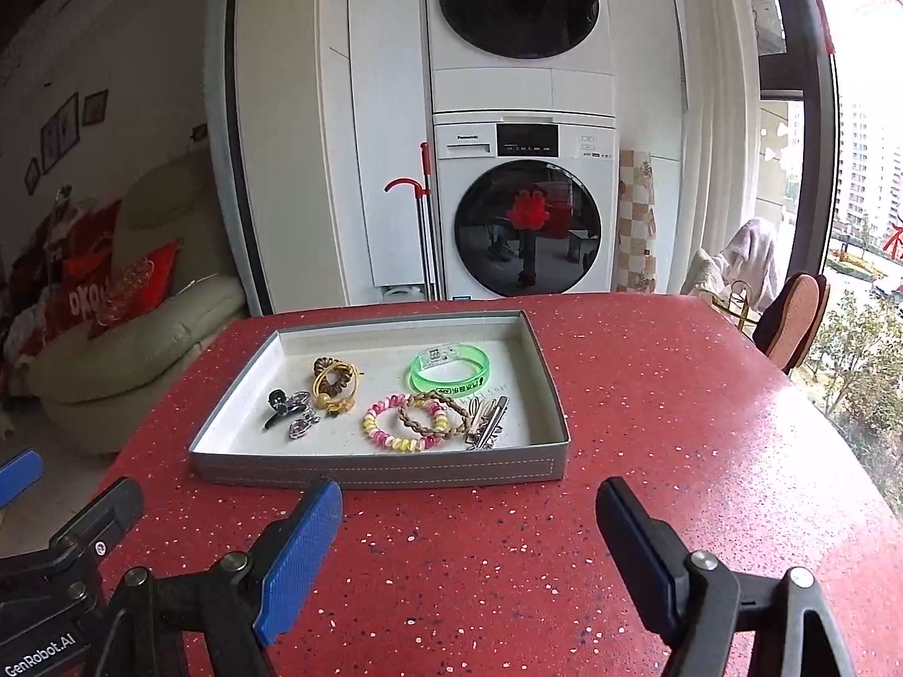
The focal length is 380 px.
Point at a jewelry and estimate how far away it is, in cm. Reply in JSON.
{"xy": [420, 441], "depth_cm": 28.5}
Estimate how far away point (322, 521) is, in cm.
9.7
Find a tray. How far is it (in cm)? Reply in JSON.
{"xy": [510, 341], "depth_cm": 42.4}
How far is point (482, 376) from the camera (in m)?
0.344
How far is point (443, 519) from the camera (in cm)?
23.8
